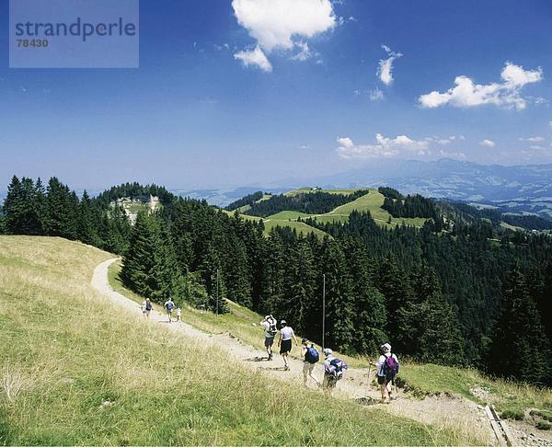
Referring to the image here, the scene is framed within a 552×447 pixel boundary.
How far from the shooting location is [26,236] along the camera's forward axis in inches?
2159

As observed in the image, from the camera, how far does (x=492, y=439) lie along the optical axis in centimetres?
959

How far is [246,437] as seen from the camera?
6422 millimetres

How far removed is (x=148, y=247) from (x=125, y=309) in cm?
2533

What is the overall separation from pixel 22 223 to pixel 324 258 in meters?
68.1

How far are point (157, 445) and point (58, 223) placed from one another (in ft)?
263

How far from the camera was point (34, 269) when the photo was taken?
38688mm

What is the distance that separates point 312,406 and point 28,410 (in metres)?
5.96

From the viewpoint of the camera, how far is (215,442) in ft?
19.7

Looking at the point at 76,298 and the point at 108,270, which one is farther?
the point at 108,270

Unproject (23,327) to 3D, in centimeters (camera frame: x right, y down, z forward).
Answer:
(-865, 358, 1170)

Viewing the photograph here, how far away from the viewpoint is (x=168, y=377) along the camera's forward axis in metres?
8.89

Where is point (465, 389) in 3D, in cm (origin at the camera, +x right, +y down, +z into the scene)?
(920, 808, 1662)

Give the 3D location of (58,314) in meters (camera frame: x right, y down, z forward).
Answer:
(-9.44, 3.93, 14.82)

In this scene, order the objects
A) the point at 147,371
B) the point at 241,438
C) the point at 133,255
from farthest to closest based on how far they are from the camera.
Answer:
the point at 133,255 > the point at 147,371 > the point at 241,438

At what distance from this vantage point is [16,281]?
20188 millimetres

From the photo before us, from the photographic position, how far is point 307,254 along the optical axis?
6047cm

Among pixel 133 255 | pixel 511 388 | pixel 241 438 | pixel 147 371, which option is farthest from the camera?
pixel 133 255

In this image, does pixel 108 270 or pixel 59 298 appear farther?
pixel 108 270

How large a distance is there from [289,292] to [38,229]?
57851 mm

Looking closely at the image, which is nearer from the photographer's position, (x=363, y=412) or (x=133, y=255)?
(x=363, y=412)

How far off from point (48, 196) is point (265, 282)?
53.7 m

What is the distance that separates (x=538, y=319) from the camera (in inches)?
1576
